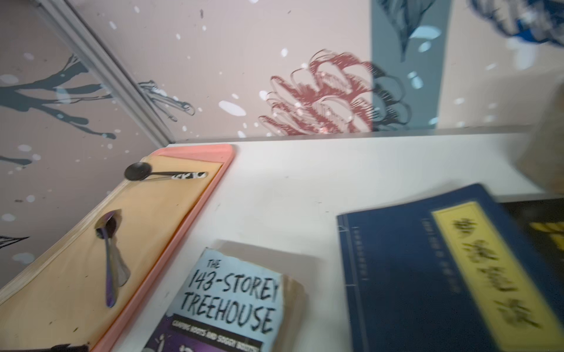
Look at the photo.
please estimate depth for the point at column 340, row 134
[a] 27.6 centimetres [b] 87.6 centimetres [c] 59.6 centimetres [d] 40.6 centimetres
Answer: d
Which would the camera see as farther away: the point at column 66, row 30 or the point at column 402, row 195?
[a] the point at column 66, row 30 [b] the point at column 402, row 195
Answer: a
From this vantage point, how far off is the point at column 174, row 197?
[a] 27.4 centimetres [b] 38.6 centimetres
Answer: b
The point at column 147, row 33 — depth?
[a] 125.1 centimetres [b] 39.6 centimetres [c] 70.4 centimetres [d] 22.3 centimetres
Answer: b
Give the range difference of the point at column 304, row 184 relative to the point at column 353, row 240.
[a] 3.8 centimetres [b] 19.3 centimetres [c] 6.6 centimetres [d] 11.2 centimetres
Answer: d
Estimate the distance that separates the point at column 304, row 184 and the point at column 340, row 134.
[a] 14.0 centimetres [b] 26.5 centimetres
Answer: a
